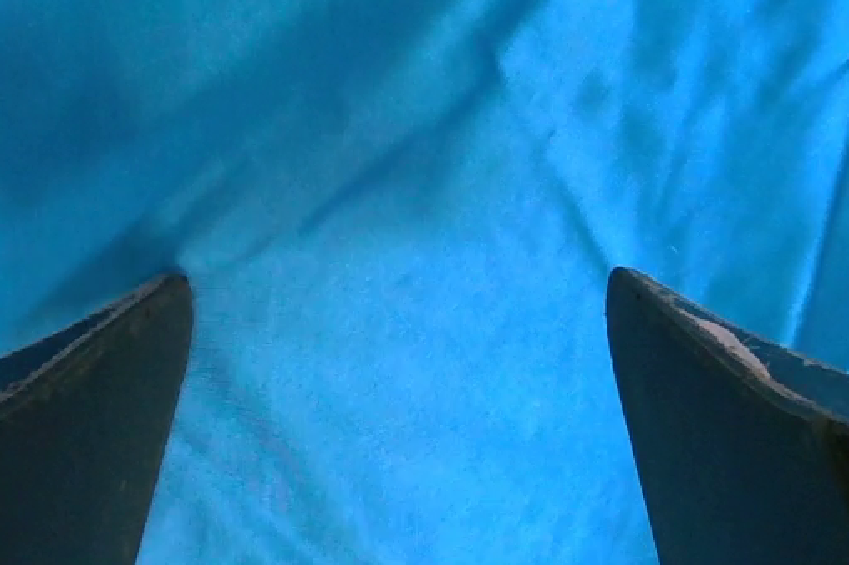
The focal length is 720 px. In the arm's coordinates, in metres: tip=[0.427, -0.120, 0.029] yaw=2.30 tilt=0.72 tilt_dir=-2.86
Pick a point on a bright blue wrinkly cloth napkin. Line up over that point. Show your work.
Bright blue wrinkly cloth napkin: at (390, 92)
Going straight down, the gripper lands at: (366, 261)
Error right in the picture ≈ 0.006 m
Error up in the picture ≈ 0.038 m
Picture right, in the arm's axes = (cos(yaw), sin(yaw)) = (cos(2.30), sin(2.30)) = (-0.666, 0.746)
Picture up, in the arm's axes = (-sin(yaw), cos(yaw)) = (-0.746, -0.666)
Move = error right × picture right + error up × picture up = 0.006 × (-0.666, 0.746) + 0.038 × (-0.746, -0.666) = (-0.032, -0.021) m
Target = tip + move = (0.427, -0.120) + (-0.032, -0.021) = (0.395, -0.141) m
Length of the move = √((-0.032)² + (-0.021)²) = 0.038 m
Lined up to begin with (within 0.02 m)? 0.038 ≥ 0.02, so no
